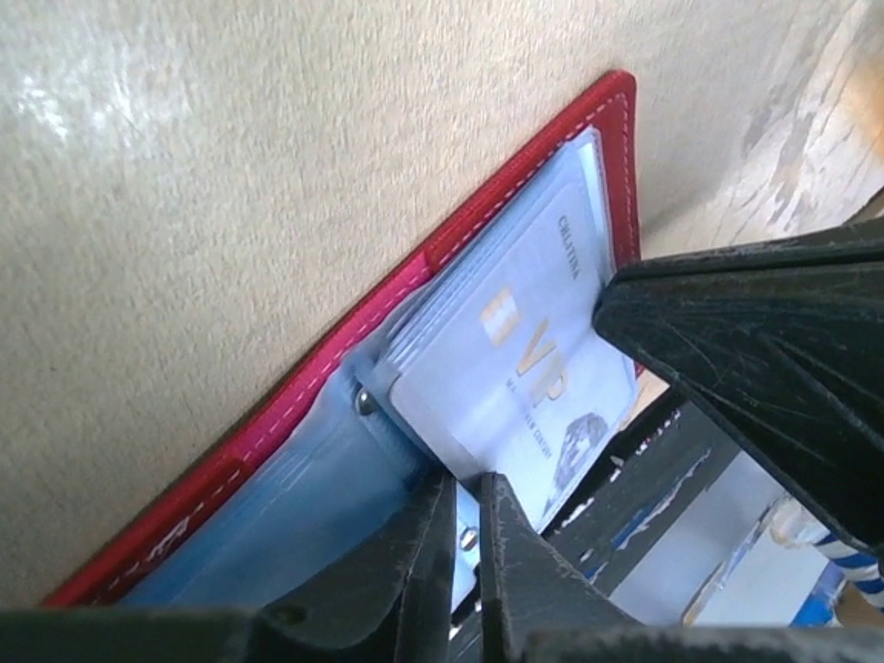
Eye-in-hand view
The gripper needs to line up with the card holder at (169,522); what side-to-side move does that take, in cm?
Answer:
4.1 cm to the left
